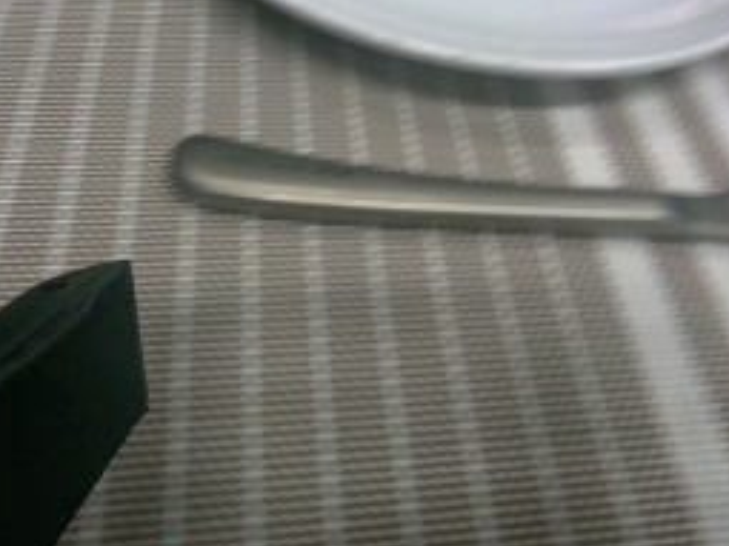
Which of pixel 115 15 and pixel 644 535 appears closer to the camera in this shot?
pixel 644 535

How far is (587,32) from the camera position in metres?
0.174

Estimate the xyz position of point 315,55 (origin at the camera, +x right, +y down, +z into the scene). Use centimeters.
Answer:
(-1.3, -5.9, 16.7)

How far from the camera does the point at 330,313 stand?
12.6cm

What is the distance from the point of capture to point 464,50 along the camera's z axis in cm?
15.1

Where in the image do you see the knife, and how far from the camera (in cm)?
(427, 201), 14.3 cm

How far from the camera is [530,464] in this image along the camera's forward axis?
11.3 cm

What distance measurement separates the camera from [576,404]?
4.72 inches

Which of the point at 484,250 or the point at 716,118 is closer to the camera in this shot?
the point at 484,250

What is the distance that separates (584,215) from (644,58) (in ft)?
0.145

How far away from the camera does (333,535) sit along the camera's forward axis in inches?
4.09

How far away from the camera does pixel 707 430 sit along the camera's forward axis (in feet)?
0.390

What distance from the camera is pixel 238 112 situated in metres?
0.153

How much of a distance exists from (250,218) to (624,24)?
0.125m

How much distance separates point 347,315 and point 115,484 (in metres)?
0.051

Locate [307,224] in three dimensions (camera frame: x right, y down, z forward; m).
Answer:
(-0.012, -0.011, 0.138)

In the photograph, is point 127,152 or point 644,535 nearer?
point 644,535

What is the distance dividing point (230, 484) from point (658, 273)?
10.2 cm
